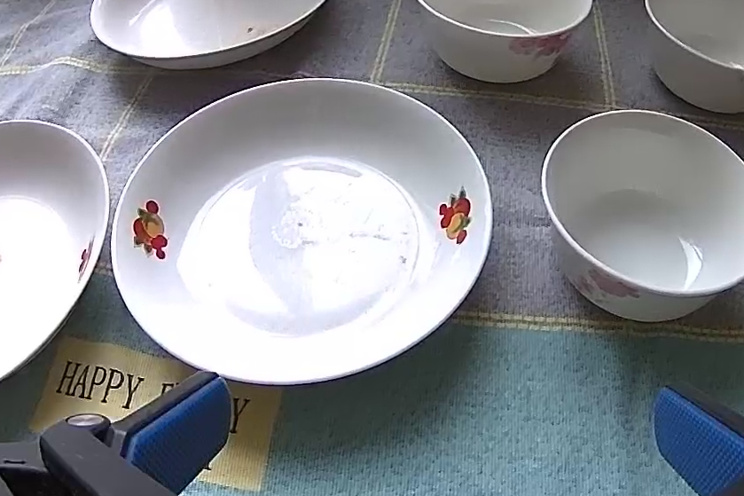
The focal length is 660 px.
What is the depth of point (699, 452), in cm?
10.9
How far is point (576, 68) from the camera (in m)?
0.43
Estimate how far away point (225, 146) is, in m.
0.35
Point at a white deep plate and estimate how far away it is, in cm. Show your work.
Position in the image: (292, 235)
Edge pixels: (112, 263), (489, 200)
Apparent size = √((489 − 112)² + (263 − 200)²) = 382 px
Real size ≈ 18.1 cm
Distance = focal length × real size / apparent size = 660 × 18.1 / 382 = 31.3 cm
